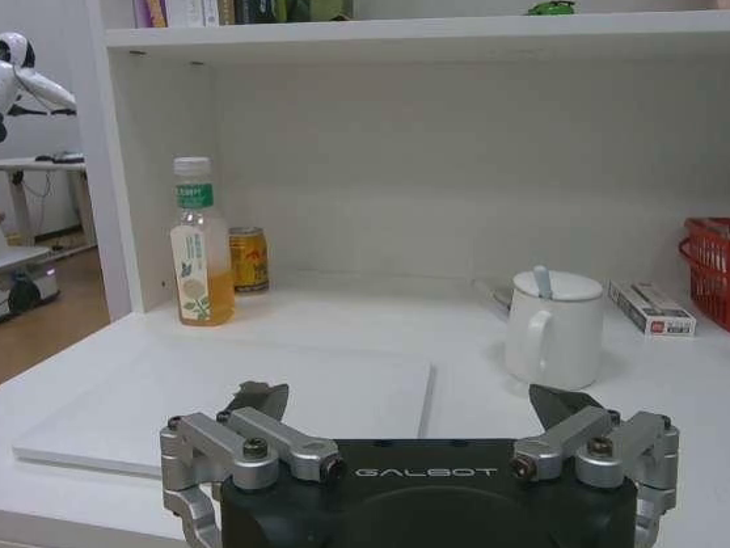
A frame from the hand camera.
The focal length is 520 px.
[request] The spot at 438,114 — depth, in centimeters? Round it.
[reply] Approx. 75 cm.
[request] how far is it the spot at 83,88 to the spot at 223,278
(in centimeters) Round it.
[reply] Approx. 49 cm.
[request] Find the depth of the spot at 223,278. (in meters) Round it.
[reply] Approx. 0.64 m.
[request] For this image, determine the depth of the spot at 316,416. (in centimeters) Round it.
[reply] Approx. 43 cm.
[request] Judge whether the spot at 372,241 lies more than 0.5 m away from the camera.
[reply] Yes.
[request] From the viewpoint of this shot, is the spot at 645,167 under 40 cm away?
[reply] No.
